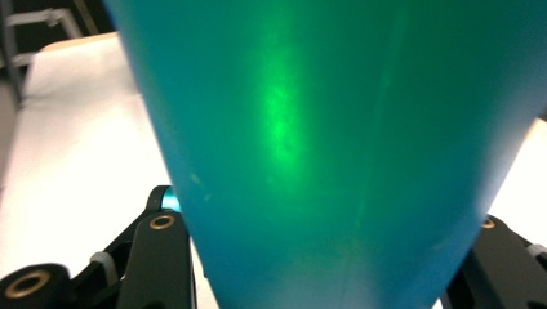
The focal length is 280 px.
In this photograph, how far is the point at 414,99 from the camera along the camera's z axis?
3.9 centimetres

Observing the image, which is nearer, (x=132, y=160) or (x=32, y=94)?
(x=132, y=160)

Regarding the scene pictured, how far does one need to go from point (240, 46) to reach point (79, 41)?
59.6 cm

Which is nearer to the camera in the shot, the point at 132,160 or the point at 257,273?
the point at 257,273

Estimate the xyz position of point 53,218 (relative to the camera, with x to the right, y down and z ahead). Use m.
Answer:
(-0.188, 0.055, 0.239)

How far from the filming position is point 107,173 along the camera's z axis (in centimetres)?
27.5

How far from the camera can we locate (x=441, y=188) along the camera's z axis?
0.159 ft

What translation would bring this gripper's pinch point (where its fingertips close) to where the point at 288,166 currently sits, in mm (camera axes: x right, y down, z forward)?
(-6, -6, -67)

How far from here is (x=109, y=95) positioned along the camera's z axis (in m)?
0.370

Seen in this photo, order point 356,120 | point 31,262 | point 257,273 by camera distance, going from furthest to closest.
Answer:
1. point 31,262
2. point 257,273
3. point 356,120

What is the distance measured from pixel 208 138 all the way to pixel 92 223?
0.244 meters

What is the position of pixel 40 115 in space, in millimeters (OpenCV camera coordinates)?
(-284, -49, 341)

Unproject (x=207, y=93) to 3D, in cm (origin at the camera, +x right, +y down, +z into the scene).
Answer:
(-1.0, -0.9, 4.2)

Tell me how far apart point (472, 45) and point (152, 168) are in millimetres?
285

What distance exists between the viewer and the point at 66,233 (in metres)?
0.229

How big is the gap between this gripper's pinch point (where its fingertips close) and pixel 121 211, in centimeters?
19.7

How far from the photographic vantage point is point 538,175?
0.883ft

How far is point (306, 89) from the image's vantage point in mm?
39

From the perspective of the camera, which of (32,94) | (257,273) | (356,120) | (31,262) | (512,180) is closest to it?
(356,120)

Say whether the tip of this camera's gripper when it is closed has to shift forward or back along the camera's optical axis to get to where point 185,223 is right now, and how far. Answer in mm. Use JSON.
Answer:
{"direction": "back", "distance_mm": 41}

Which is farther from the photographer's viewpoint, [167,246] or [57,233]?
[57,233]

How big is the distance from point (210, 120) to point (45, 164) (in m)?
0.327

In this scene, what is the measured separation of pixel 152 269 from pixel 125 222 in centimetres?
20.3

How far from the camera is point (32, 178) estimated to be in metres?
0.270

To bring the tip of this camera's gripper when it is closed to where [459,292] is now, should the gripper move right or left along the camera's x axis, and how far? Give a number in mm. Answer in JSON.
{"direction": "right", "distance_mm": 37}

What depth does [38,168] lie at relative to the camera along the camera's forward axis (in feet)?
0.919

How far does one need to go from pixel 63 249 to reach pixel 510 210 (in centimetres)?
37.4
